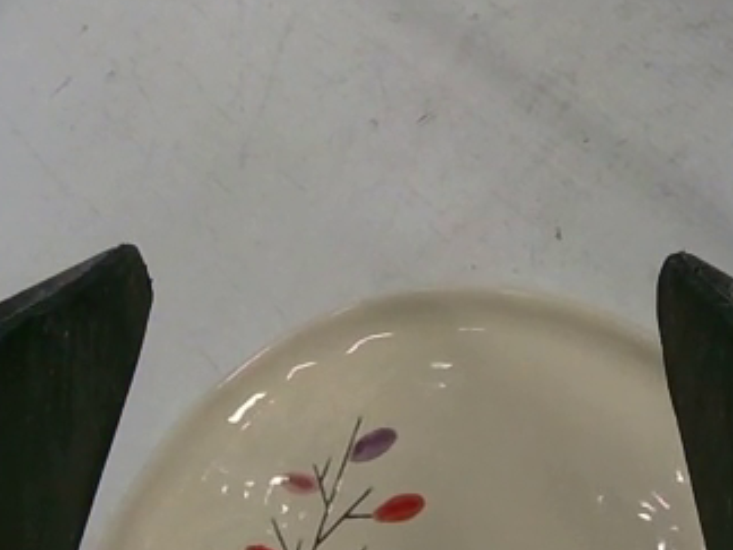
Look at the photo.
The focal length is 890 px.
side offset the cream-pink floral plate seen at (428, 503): 0.4 centimetres to the right
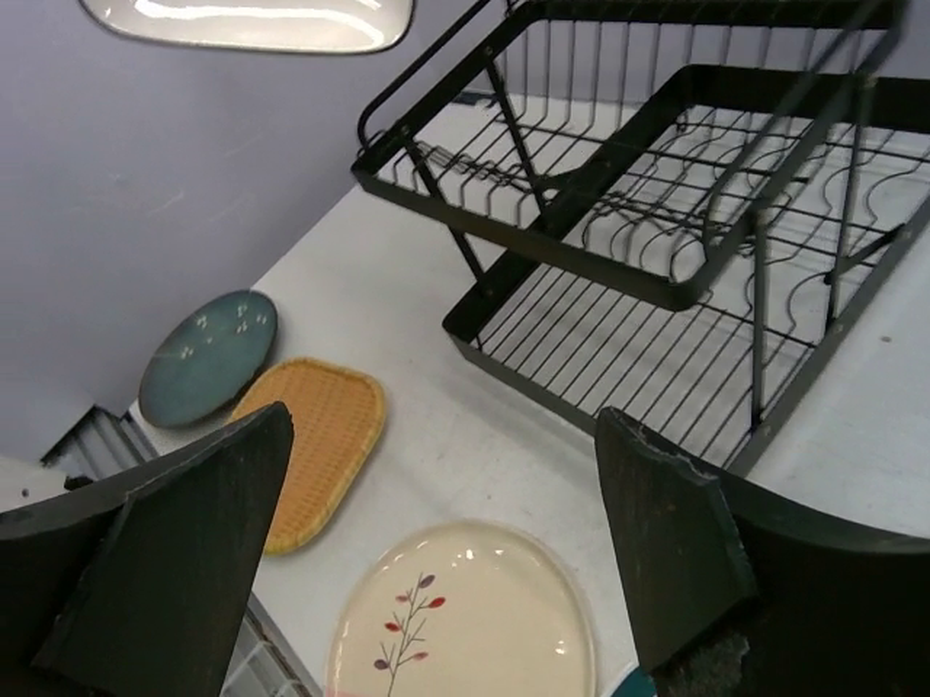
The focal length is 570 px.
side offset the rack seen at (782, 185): 14.4 centimetres to the right
